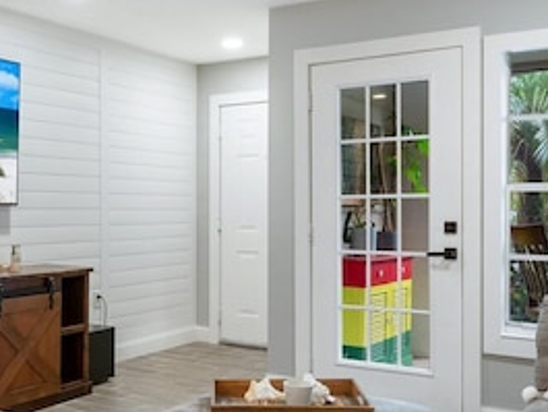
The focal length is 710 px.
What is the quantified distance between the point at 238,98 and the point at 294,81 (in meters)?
1.65

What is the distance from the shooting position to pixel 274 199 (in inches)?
181

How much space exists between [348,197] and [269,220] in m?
0.55

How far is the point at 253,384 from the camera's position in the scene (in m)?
2.68

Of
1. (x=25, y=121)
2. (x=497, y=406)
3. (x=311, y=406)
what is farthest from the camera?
(x=25, y=121)

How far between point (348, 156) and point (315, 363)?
128 centimetres

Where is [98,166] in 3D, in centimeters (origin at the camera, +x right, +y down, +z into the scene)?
(-133, -30, 527)

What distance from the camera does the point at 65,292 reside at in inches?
181

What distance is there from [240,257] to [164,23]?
7.13 ft

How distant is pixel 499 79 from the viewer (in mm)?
3891

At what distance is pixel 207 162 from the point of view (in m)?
6.29

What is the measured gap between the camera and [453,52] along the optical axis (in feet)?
13.2

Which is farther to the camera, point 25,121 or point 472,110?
point 25,121

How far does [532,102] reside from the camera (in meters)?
3.91

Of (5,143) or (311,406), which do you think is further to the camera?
(5,143)

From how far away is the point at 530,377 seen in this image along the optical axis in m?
3.84

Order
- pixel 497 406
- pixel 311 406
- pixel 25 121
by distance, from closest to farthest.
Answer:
1. pixel 311 406
2. pixel 497 406
3. pixel 25 121

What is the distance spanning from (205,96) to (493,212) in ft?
10.3

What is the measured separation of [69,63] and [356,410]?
3569 mm

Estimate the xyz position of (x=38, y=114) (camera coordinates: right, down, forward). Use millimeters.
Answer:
(-1615, -623, 4756)

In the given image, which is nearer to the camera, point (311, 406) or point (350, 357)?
point (311, 406)

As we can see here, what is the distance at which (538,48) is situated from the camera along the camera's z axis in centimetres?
382

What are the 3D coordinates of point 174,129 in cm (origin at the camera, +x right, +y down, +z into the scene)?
(-86, -66, 607)
